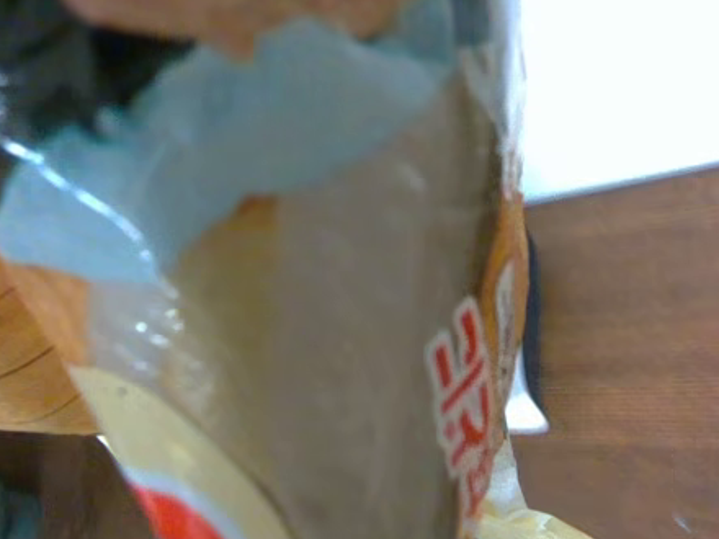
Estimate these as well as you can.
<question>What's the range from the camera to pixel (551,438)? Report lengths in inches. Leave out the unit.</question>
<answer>11</answer>
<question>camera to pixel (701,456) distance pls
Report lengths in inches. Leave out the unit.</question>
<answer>10</answer>
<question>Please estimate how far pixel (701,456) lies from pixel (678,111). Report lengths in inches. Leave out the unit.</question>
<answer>7</answer>
